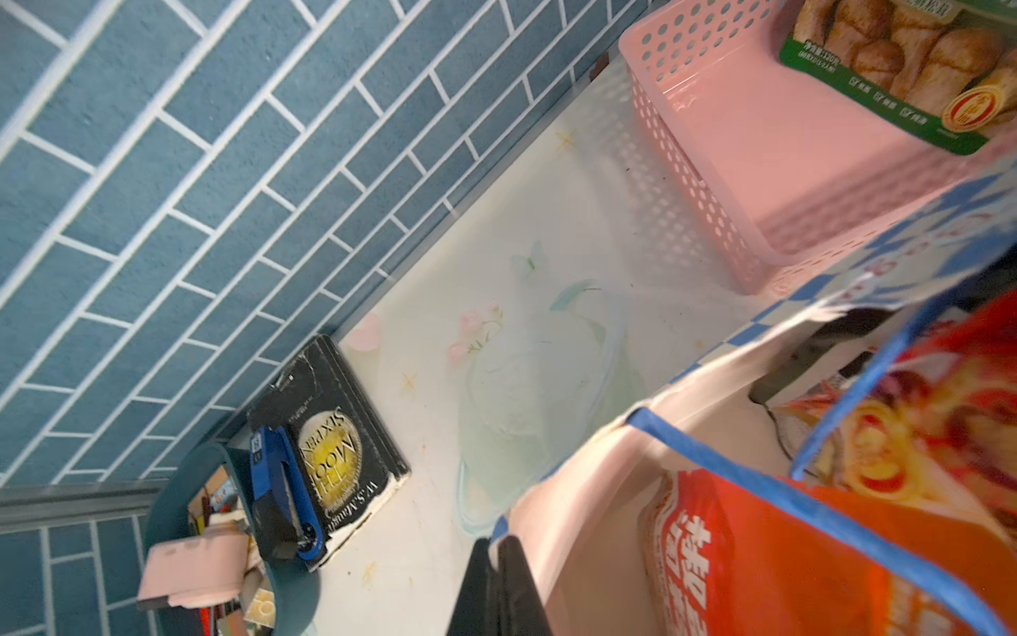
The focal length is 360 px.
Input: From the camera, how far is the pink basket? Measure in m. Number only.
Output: 0.326
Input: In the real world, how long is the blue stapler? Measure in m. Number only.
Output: 0.141
